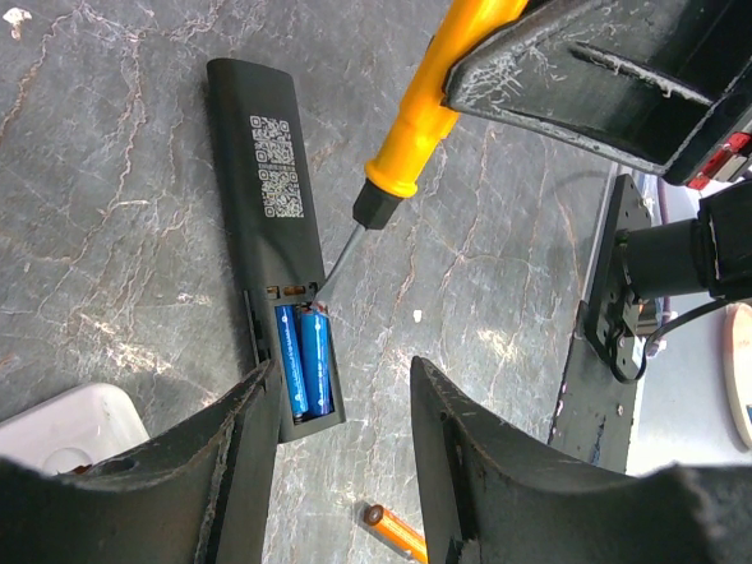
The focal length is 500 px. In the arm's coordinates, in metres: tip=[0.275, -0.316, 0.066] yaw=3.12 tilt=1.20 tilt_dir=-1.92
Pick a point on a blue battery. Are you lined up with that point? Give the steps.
Blue battery: at (290, 356)
Where the gripper would land, going straight down: (247, 383)
Error right in the image ~ 0.011 m
Error up in the image ~ 0.010 m
Image right, in the arm's axes = (cos(yaw), sin(yaw)) = (cos(3.12), sin(3.12)) = (-1.000, 0.022)
Image up, in the arm's axes = (-sin(yaw), cos(yaw)) = (-0.022, -1.000)
Move = error right * image right + error up * image up = 0.011 * (-1.000, 0.022) + 0.010 * (-0.022, -1.000) = (-0.011, -0.010) m
Target = tip + move = (0.275, -0.316) + (-0.011, -0.010) = (0.264, -0.326) m
Length of the move = sqrt((-0.011)**2 + (-0.010)**2) = 0.015 m
Lined up (within 0.02 m)? 0.015 < 0.02, so yes
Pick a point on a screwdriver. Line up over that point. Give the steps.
Screwdriver: at (424, 121)
Where the gripper would land, going straight down: (247, 383)
Error right in the image ~ 0.005 m
Error up in the image ~ 0.071 m
Image right, in the arm's axes = (cos(yaw), sin(yaw)) = (cos(3.12), sin(3.12)) = (-1.000, 0.022)
Image up, in the arm's axes = (-sin(yaw), cos(yaw)) = (-0.022, -1.000)
Move = error right * image right + error up * image up = 0.005 * (-1.000, 0.022) + 0.071 * (-0.022, -1.000) = (-0.007, -0.071) m
Target = tip + move = (0.275, -0.316) + (-0.007, -0.071) = (0.268, -0.387) m
Length of the move = sqrt((-0.007)**2 + (-0.071)**2) = 0.071 m
Already lined up (within 0.02 m)? 0.071 >= 0.02, so no
